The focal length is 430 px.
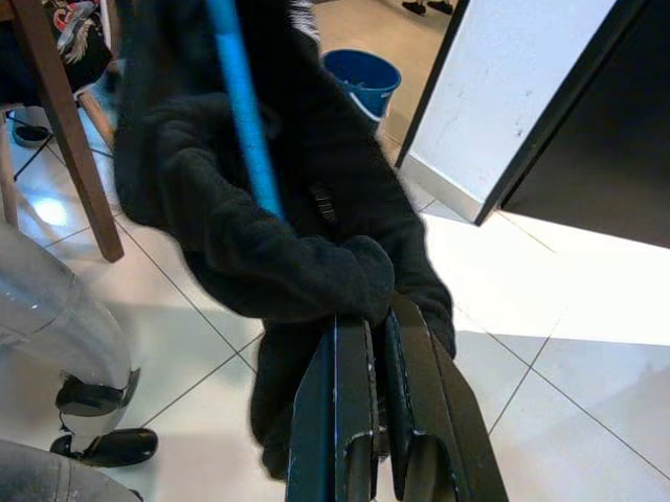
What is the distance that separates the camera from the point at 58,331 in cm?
45.3

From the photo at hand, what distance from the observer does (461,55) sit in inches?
45.39

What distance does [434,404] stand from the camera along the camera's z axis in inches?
2.75

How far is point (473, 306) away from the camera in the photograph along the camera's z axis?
1075 millimetres

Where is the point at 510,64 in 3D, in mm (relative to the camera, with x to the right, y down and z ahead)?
(450, -455, 1082)

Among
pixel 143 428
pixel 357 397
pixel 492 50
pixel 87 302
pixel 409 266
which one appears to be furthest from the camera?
pixel 492 50

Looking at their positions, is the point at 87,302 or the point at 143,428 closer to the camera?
the point at 87,302

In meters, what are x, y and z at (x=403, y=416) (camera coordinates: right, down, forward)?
(0.011, 0.028, 0.068)

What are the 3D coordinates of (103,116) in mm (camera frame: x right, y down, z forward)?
(-580, -313, 1056)

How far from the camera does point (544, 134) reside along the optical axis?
3.691 ft

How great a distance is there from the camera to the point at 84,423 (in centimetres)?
56.2

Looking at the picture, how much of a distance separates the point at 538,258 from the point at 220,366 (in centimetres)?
91.6

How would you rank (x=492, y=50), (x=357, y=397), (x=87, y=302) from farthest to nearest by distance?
(x=492, y=50) > (x=87, y=302) > (x=357, y=397)

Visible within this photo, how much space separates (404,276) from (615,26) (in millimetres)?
1109

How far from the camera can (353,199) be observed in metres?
0.158

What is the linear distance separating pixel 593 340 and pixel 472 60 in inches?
31.26

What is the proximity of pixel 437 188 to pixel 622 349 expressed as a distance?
2.151 feet

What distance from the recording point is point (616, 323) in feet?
3.618

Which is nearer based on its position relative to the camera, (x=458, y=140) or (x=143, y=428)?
(x=143, y=428)

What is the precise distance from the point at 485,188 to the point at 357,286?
1249 mm

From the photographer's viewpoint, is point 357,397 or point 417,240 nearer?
point 357,397

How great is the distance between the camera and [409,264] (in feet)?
0.481

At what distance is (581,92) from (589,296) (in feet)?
1.770
